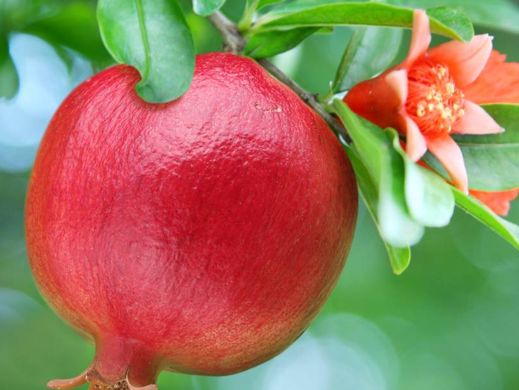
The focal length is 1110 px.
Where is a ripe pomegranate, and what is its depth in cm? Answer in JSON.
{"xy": [186, 226], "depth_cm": 24.5}
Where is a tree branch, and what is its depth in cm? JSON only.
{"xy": [216, 17], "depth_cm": 29.4}
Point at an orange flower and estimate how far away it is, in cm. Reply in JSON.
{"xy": [441, 98], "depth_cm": 25.0}
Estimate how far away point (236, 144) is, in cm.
24.7
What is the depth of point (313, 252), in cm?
25.4
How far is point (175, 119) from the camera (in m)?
0.25
